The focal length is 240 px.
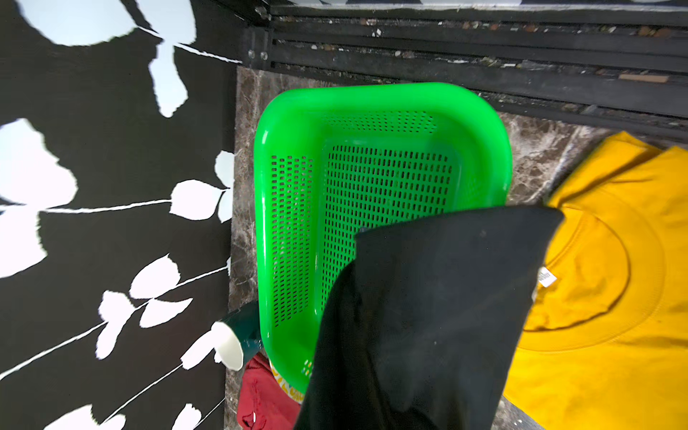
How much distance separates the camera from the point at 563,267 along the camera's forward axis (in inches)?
9.24

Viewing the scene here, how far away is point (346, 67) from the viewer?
0.332 m

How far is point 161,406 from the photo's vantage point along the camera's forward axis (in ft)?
1.698

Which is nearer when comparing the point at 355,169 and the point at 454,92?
the point at 454,92

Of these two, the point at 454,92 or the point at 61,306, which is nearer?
the point at 454,92

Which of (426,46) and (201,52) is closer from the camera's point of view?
(426,46)

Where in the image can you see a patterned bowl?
[288, 389]

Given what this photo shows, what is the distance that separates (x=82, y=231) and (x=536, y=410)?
0.591m

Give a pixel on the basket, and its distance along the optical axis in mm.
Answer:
(373,111), 203 mm

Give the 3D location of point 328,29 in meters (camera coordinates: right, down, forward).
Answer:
(-0.018, -0.251, 0.341)

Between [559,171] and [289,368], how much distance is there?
15.31 inches

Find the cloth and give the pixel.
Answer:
[428, 315]

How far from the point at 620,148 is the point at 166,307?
65.1 cm

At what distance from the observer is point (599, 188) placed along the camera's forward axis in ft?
0.686

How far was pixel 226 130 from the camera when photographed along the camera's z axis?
0.426 meters

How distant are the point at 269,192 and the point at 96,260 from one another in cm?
27.5

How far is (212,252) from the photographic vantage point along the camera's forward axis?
49.9 cm

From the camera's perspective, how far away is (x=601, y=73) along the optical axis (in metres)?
0.218

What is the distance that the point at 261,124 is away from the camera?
25.6cm

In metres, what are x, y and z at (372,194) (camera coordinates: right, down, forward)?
(0.041, -0.030, 0.307)

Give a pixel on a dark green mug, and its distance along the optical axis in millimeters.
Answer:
(237,334), 387 millimeters
